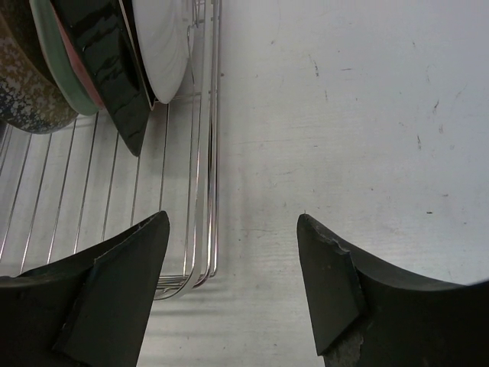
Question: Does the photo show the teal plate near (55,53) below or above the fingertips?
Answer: In the photo, the teal plate near (55,53) is above the fingertips.

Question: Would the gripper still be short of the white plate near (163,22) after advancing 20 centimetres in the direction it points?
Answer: no

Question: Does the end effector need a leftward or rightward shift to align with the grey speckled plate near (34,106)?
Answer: My answer: left.

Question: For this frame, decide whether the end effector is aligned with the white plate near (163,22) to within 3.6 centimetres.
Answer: no

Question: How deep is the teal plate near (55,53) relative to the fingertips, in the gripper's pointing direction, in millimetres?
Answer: 138 millimetres or so.

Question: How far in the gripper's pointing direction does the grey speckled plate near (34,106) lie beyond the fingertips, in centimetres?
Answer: Close to 12.1 centimetres.

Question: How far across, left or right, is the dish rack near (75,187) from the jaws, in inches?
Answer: Looks like 7.7 inches left.

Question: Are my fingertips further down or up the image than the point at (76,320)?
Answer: In the image, the fingertips appear further up.

